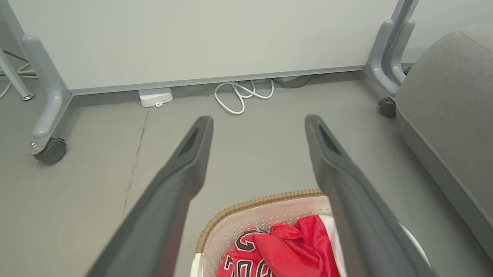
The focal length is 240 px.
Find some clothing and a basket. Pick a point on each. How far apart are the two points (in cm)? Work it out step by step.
Clothing: at (277, 260), depth ≈ 33.0 cm
Basket: at (262, 212), depth ≈ 38.4 cm
Offset in the image plane ≈ 4.9 cm
Depth offset = 38.4 - 33.0 = 5.4 cm
Straight-line distance = √(offset in the image plane² + depth offset²) = √(4.9² + 5.4²) = 7.3 cm
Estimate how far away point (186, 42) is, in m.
0.636
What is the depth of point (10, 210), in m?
0.479
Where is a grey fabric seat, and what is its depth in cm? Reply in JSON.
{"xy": [489, 99], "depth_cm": 39.6}
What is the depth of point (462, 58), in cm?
44.9
